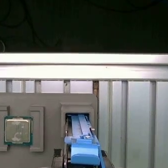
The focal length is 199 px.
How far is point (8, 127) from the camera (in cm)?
25.5
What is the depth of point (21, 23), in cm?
110.1
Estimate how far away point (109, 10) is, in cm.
109.7
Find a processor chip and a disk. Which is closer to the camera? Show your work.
Processor chip: at (17, 130), depth: about 25.6 cm
Disk: at (84, 155), depth: about 12.5 cm
Depths: 12.5 < 25.6
Answer: disk
